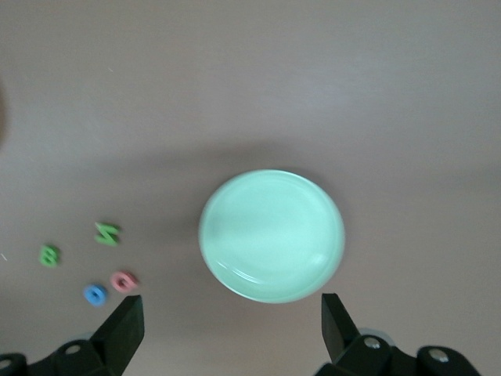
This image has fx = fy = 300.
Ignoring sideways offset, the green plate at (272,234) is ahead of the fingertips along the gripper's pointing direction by 11.1 in.
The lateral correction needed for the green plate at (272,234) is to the right.
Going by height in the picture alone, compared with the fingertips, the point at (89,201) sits higher.
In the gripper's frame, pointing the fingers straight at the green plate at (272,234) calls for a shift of 1.7 in right and 1.6 in down.
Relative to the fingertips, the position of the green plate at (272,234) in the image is higher.
